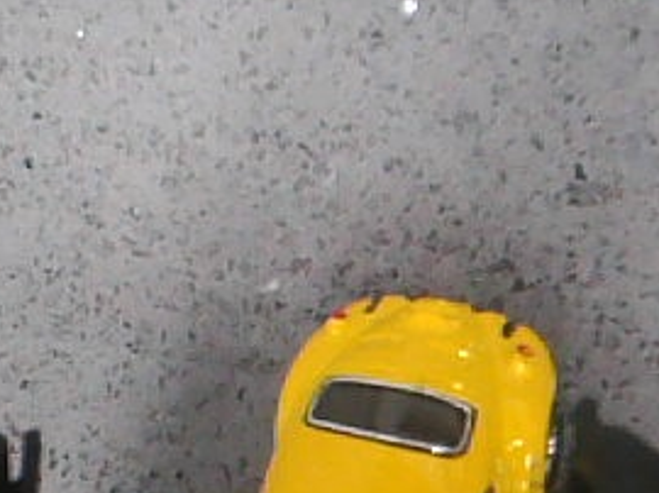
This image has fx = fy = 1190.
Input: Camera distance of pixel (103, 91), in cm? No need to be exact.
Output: 26 centimetres.
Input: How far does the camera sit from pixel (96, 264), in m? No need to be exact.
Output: Depth: 0.25 metres.
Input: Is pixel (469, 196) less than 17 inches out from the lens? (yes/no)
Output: Yes.
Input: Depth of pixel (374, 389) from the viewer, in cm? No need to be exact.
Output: The camera is 19 centimetres from pixel (374, 389).
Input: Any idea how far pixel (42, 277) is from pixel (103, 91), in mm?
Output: Somewhere around 42 millimetres.
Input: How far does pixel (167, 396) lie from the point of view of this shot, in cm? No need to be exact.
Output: It's roughly 24 centimetres from the lens.
